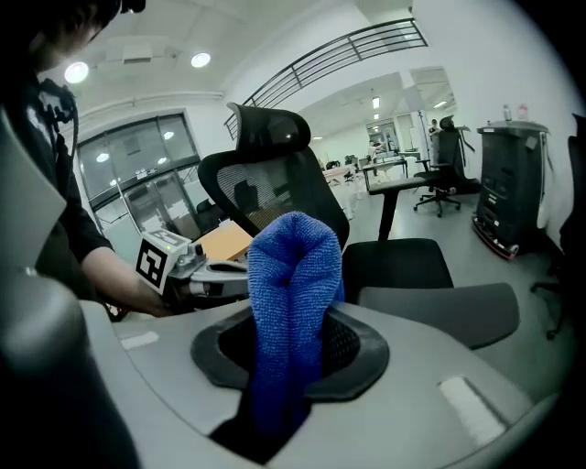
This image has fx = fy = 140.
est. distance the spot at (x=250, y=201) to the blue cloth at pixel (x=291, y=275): 28.0 centimeters
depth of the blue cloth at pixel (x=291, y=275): 8.0 centimeters
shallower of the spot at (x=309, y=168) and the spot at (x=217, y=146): the spot at (x=309, y=168)
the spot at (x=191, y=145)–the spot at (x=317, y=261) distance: 577.3 centimeters
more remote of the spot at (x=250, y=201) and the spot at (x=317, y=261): the spot at (x=250, y=201)
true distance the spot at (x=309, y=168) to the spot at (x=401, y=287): 57.0 centimeters
